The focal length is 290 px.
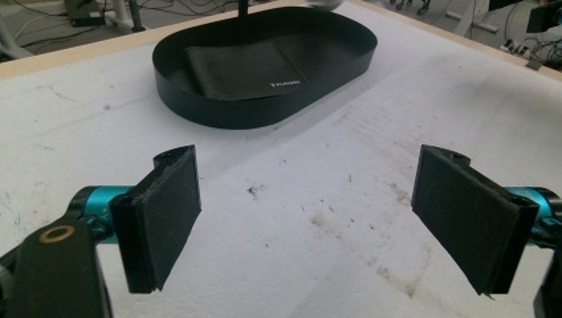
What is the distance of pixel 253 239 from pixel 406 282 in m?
0.095

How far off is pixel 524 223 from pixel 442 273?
0.135m

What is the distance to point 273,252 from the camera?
0.567 ft

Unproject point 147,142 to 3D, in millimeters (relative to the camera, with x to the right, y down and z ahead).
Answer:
(-105, -13, 227)

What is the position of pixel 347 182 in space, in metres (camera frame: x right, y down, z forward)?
(0.054, 0.019, 0.225)

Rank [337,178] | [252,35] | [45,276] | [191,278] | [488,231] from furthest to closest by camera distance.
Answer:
1. [252,35]
2. [337,178]
3. [191,278]
4. [488,231]
5. [45,276]

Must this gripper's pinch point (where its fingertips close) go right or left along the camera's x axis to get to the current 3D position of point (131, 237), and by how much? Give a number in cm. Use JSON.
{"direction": "left", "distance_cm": 4.5}

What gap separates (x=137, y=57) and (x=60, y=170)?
0.564ft

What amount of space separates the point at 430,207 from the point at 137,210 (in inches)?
3.56

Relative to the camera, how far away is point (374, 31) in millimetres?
499

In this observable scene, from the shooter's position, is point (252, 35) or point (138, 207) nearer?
point (138, 207)

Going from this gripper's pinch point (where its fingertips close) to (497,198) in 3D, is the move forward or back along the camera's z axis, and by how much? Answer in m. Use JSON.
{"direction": "back", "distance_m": 0.042}

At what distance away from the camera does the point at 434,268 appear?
7.09 inches

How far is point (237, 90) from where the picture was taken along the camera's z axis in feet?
0.883

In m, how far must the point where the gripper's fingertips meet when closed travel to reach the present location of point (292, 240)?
0.082

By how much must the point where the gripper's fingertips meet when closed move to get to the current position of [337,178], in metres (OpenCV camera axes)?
(0.035, 0.009, 0.115)

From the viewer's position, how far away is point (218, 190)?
0.663 feet

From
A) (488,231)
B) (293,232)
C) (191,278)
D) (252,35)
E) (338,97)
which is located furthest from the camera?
(252,35)

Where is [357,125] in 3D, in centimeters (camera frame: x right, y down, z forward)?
(7.7, -3.3, 28.4)

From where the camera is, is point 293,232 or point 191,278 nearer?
point 191,278

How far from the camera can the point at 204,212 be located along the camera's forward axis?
7.36 inches

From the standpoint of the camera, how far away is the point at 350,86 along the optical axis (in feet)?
1.111

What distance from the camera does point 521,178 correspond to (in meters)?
0.261

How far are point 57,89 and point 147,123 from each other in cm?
9.9

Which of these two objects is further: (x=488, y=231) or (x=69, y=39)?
(x=69, y=39)

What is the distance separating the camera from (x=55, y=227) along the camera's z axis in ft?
0.208
